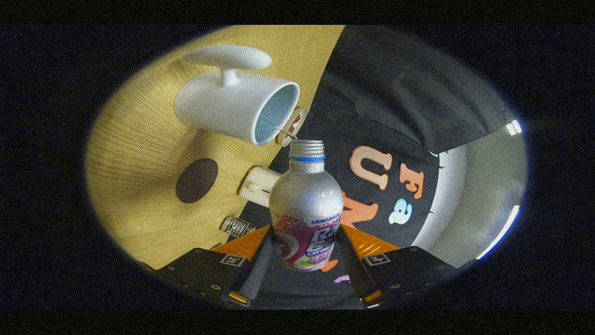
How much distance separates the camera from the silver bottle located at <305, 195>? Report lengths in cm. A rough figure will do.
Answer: 10
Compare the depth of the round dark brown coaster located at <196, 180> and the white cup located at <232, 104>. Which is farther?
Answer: round dark brown coaster
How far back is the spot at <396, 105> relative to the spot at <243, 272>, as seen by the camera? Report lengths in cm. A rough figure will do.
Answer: 62
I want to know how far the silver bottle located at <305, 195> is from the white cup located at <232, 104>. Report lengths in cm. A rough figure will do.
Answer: 9
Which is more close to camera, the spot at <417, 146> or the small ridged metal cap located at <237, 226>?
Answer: small ridged metal cap located at <237, 226>
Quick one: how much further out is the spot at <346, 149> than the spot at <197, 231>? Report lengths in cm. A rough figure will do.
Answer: 57
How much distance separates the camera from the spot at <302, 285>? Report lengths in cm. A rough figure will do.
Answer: 69
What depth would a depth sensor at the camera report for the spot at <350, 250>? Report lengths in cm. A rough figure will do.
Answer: 10
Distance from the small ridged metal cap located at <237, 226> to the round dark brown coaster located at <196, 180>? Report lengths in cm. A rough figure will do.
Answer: 33
